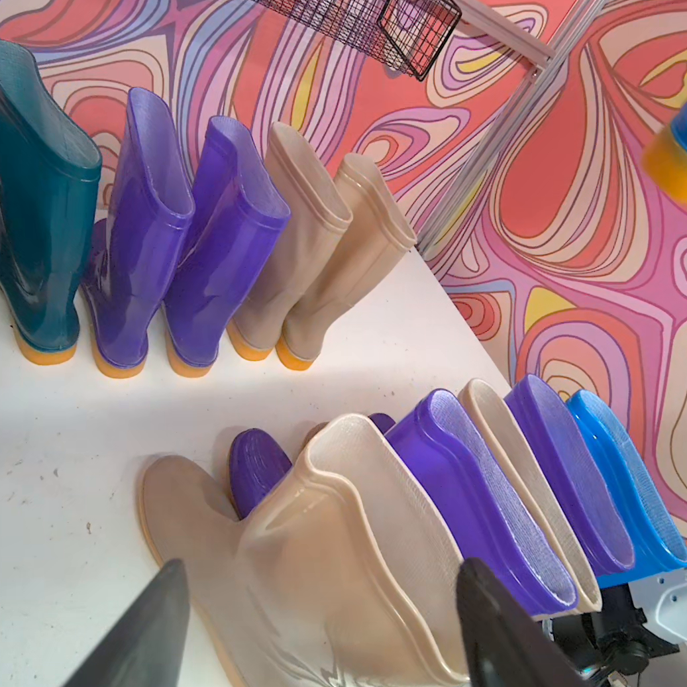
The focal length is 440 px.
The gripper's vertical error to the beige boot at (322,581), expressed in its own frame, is 17.3 cm down.
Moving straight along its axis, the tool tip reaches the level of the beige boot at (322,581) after 12.5 cm.
